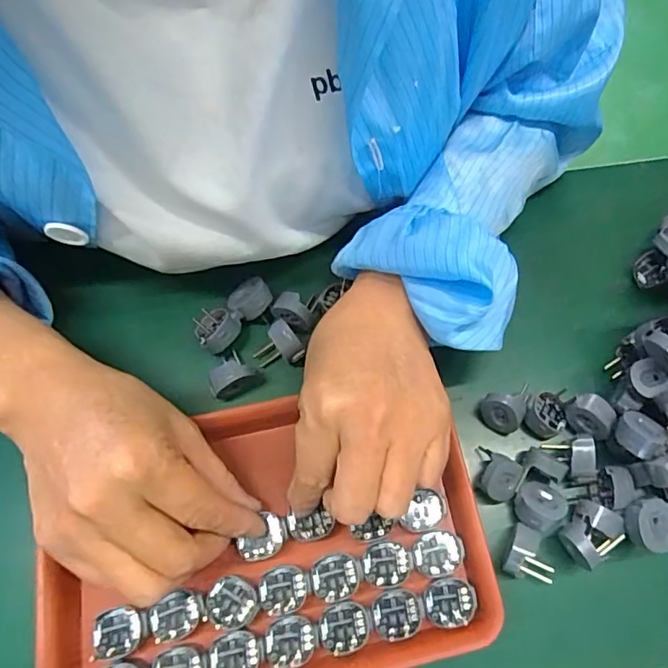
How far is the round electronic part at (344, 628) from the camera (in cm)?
28.4
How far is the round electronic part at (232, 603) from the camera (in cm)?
28.6
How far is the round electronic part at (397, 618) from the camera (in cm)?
28.7
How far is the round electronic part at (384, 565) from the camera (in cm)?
29.6
